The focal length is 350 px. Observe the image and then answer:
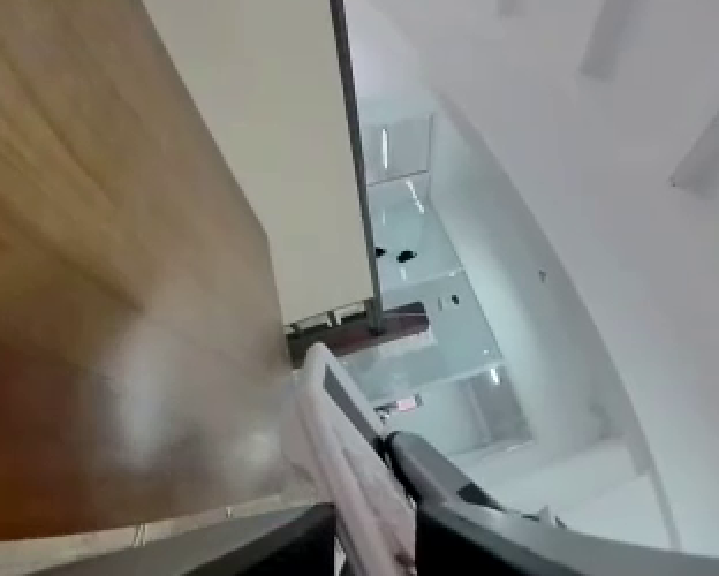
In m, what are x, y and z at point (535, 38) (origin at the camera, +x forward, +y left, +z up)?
(2.901, -1.671, 2.554)

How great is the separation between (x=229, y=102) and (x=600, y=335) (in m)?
2.00

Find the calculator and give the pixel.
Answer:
(365, 503)

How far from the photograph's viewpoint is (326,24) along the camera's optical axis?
0.49 m

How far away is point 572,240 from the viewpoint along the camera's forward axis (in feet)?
6.44

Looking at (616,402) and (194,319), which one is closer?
(194,319)

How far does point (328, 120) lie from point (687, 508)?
233.8cm

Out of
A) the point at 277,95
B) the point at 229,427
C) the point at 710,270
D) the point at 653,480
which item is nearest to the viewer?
the point at 229,427

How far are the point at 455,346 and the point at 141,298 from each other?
3.68 meters

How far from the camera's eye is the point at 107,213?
249mm

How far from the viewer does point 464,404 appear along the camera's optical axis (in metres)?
3.73

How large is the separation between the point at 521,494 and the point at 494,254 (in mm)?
2590

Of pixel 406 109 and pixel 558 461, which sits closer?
pixel 558 461

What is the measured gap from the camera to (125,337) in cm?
23.4

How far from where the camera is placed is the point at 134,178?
30.6 centimetres

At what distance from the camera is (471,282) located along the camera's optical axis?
391.9cm

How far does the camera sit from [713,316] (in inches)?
62.57

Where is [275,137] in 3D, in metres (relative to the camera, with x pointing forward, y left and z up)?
(0.654, 0.162, 0.292)
